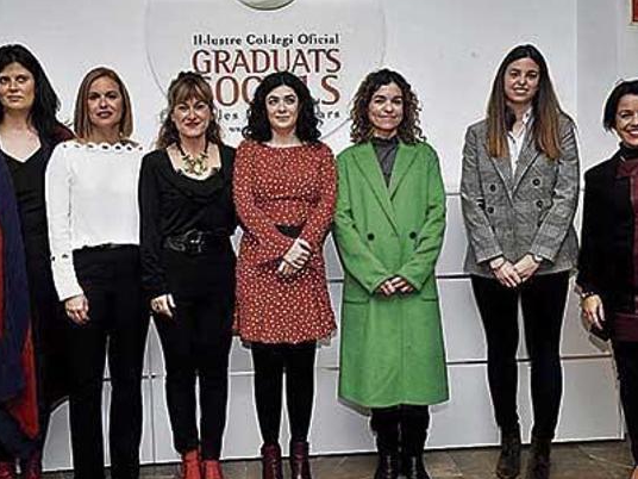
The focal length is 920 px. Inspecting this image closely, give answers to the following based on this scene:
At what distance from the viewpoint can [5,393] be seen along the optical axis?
292 cm

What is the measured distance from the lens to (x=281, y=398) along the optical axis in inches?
124

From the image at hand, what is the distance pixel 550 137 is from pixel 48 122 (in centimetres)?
167

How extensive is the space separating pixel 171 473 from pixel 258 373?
0.69 metres

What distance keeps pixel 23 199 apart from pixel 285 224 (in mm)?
840

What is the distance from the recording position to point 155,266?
9.55 ft

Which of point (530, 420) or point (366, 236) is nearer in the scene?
point (366, 236)

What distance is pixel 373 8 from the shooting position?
12.4 feet

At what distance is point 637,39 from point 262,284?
1853 millimetres

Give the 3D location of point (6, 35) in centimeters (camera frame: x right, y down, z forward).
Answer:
(-125, -81, 363)

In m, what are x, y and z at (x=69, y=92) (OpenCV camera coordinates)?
(-1.01, -0.59, 3.68)

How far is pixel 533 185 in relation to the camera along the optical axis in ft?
10.2

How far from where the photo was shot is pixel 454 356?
146 inches

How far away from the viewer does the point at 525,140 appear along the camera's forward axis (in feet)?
10.3

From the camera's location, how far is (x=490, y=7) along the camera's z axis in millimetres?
3854

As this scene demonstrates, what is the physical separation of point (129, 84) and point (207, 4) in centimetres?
45

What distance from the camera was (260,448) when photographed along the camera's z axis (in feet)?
12.0

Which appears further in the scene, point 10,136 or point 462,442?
point 462,442

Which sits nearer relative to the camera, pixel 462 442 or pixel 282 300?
pixel 282 300

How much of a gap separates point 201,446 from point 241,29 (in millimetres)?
1655

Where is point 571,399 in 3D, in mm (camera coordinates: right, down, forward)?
(1023, 648, 3791)
